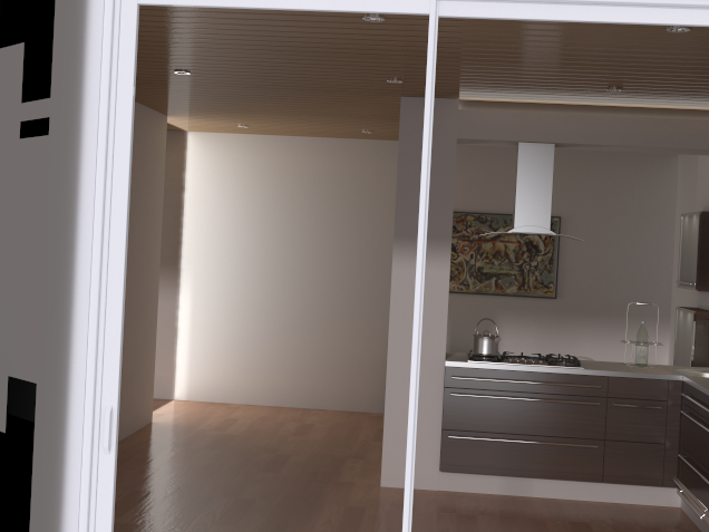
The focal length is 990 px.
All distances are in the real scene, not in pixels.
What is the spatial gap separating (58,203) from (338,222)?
6394 mm

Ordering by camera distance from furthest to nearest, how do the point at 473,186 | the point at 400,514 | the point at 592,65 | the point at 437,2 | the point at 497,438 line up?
the point at 473,186, the point at 497,438, the point at 400,514, the point at 592,65, the point at 437,2

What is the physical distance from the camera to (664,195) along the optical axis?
31.2 ft

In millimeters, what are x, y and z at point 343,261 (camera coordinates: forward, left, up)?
(9819, 104, 45)

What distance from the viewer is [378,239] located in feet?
32.1

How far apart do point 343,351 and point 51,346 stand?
21.1ft

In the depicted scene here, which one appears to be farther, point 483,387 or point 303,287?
point 303,287

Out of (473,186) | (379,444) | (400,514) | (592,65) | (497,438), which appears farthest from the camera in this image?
(473,186)

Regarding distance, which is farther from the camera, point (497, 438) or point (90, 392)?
point (497, 438)

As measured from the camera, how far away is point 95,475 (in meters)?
3.51

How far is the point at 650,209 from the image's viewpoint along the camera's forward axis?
31.2ft

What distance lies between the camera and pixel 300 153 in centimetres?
984

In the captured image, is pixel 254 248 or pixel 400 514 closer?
pixel 400 514

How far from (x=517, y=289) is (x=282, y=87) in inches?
153

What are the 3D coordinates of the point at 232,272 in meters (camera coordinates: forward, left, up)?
(9.93, 1.22, -0.07)

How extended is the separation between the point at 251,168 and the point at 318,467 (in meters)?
3.63

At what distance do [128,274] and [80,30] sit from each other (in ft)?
15.2

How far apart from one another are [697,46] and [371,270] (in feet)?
17.9

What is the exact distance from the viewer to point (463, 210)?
9692 millimetres

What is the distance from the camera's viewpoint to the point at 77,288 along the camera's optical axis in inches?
137

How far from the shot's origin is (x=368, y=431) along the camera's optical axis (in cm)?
886

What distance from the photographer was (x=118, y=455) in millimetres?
7436

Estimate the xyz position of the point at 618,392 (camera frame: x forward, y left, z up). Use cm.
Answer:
(662, -177, -85)
